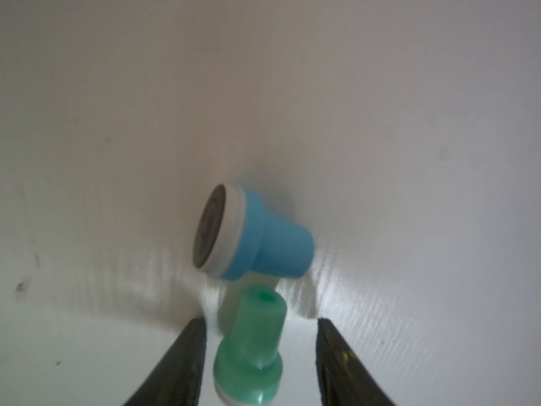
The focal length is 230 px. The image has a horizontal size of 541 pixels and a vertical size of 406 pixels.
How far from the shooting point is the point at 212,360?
0.336 feet

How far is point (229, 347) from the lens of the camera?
0.271ft

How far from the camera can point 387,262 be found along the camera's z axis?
98 millimetres

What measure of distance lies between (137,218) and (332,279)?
79 millimetres

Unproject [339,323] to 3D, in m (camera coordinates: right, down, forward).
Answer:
(0.032, 0.053, 0.107)

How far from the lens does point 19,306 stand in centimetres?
7.9

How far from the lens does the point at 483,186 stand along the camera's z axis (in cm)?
9.1

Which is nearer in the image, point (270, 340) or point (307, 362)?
point (270, 340)

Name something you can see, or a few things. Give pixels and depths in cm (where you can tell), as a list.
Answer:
- green stamp [255,336]: 7.8 cm
- blue stamp [253,243]

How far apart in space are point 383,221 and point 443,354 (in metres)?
0.09

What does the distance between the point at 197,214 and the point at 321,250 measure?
0.05 m

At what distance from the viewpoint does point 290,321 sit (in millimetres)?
102

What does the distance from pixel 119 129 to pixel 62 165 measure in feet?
0.07

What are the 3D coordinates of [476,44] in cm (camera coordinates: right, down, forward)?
(6.4, -4.6, 7.3)

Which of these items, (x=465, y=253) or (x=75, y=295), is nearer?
(x=75, y=295)

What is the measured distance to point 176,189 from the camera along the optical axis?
7.5cm

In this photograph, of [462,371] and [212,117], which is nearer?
[212,117]

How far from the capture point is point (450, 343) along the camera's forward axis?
12.3 centimetres
